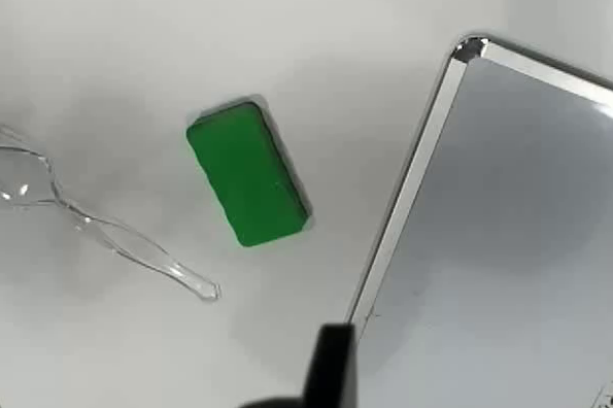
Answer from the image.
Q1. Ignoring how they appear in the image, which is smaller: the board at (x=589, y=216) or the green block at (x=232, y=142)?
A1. the green block

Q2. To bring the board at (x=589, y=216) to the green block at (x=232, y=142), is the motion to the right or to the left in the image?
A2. left

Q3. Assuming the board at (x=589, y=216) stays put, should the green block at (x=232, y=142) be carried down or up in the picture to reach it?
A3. down

